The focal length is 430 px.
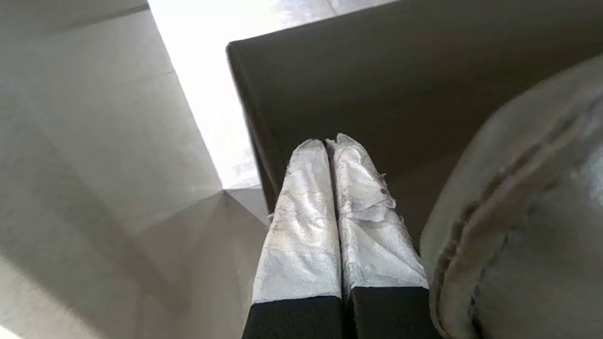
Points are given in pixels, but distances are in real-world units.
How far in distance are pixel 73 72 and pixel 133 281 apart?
18.8 centimetres

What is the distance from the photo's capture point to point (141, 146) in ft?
1.597

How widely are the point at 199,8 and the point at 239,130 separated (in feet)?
2.730

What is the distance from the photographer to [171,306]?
0.479 meters

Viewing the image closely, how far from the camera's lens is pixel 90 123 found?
0.352m

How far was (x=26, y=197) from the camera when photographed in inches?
9.31

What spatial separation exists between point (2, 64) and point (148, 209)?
253 mm

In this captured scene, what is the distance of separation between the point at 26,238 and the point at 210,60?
56.37 inches

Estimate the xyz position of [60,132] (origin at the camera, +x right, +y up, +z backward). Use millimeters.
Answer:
(-169, 26, -292)

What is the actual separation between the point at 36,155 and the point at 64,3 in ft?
0.506

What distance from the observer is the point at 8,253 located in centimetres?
21.4

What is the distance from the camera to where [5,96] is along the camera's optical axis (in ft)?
0.767

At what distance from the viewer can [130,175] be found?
428 mm

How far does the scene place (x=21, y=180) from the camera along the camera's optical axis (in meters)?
0.234

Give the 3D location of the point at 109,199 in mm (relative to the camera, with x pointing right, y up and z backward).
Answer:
(-165, -26, -362)

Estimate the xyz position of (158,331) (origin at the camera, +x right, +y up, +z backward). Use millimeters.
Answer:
(-145, -164, -423)

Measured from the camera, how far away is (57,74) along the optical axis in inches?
12.04

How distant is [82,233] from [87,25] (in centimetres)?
19.8
